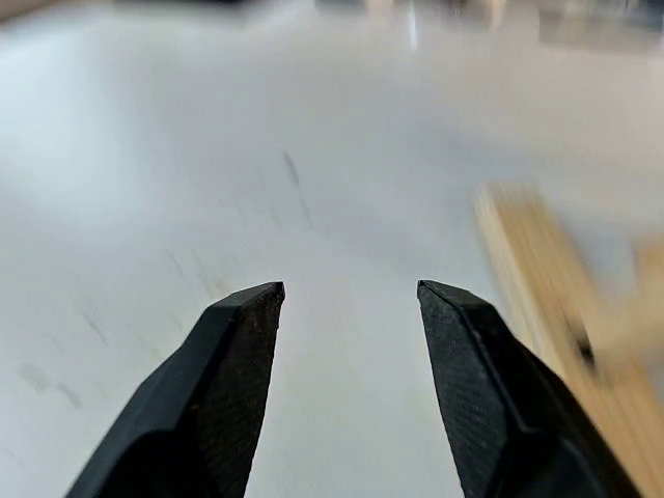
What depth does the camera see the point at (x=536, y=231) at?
around 0.195 meters
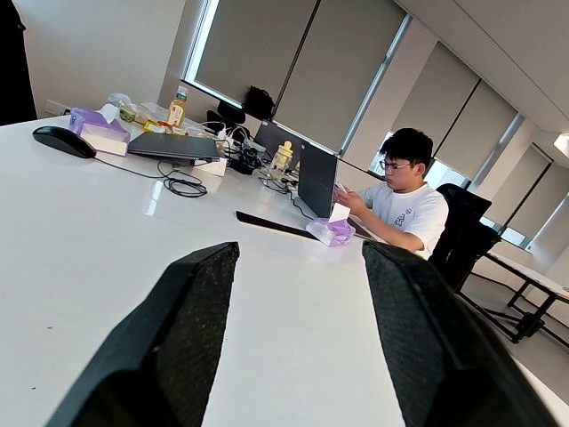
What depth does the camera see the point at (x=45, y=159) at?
around 0.461 meters
